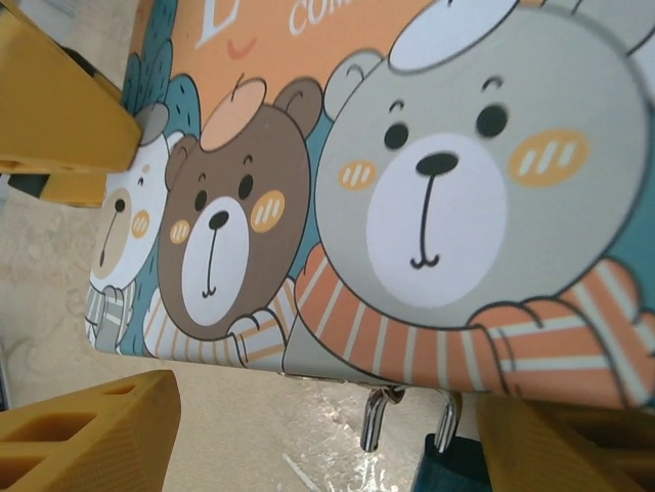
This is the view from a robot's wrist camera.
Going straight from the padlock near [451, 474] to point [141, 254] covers 92mm.
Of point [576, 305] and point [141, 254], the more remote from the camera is point [141, 254].
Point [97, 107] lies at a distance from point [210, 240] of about 56mm.
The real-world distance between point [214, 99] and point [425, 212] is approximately 65mm.
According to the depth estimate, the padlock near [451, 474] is 93mm from the camera.
